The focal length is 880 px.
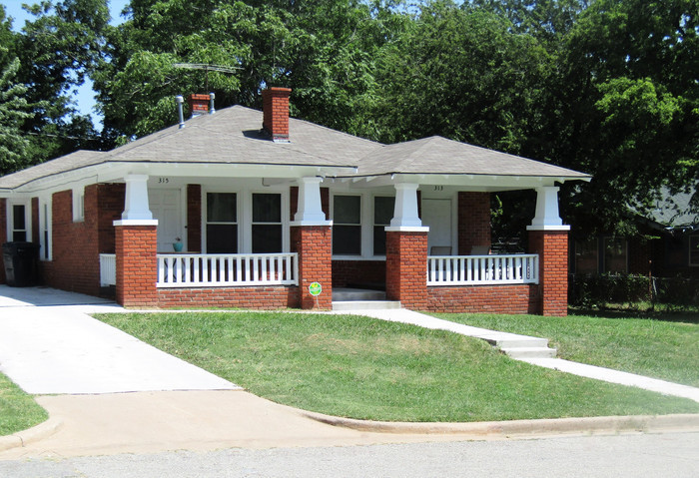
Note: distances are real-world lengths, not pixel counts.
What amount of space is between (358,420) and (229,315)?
686 centimetres

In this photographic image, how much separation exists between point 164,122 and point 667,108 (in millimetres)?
18378

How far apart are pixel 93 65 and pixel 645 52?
29.4 meters

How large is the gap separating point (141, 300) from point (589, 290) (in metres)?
16.9

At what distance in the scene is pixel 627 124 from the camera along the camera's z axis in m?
24.2

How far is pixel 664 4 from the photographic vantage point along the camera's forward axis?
2338 centimetres

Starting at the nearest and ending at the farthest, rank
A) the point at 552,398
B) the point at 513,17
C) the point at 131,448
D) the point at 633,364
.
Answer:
the point at 131,448
the point at 552,398
the point at 633,364
the point at 513,17

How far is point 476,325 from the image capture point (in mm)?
16516

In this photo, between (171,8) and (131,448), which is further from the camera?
(171,8)

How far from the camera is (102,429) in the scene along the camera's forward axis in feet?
27.8

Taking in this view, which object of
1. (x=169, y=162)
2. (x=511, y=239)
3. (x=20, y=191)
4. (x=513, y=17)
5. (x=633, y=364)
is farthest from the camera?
(x=513, y=17)

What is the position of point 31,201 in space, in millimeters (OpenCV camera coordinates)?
(-9406, -1122, 26062)

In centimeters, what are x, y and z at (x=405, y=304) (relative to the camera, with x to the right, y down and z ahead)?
(121, 141, 1891)

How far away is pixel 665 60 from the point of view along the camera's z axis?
23.9 meters

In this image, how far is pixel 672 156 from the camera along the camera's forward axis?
2359 centimetres

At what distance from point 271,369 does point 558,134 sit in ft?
59.9

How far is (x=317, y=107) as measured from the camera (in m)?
35.7

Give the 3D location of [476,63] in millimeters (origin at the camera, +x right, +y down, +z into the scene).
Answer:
(4300, -5936, 29766)

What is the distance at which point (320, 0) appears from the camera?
123ft

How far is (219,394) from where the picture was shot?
10141 millimetres

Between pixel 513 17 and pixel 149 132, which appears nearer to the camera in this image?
pixel 149 132

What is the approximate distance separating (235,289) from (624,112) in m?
11.1

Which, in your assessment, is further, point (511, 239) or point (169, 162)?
point (511, 239)
